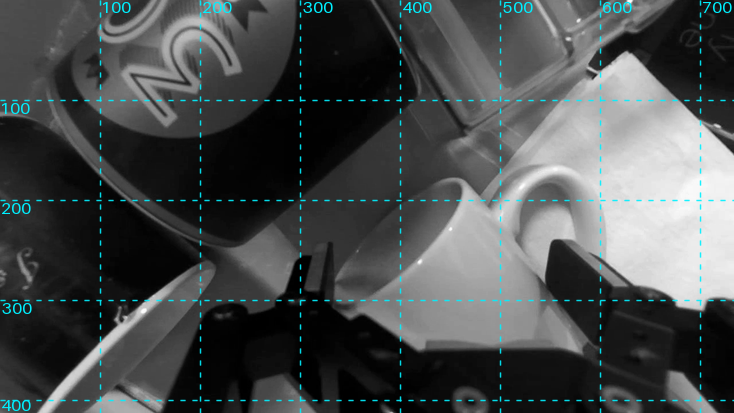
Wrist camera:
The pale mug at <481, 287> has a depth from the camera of fourteen centimetres.
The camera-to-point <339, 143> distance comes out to thirteen centimetres.
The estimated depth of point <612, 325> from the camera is nine centimetres.
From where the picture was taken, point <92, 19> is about twenty centimetres away.
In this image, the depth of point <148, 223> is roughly sixteen centimetres.
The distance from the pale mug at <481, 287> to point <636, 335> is five centimetres.
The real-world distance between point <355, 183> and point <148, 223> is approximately nine centimetres.
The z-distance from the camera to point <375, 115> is thirteen centimetres.
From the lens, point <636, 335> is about nine centimetres away.
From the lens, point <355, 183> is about nineteen centimetres away.
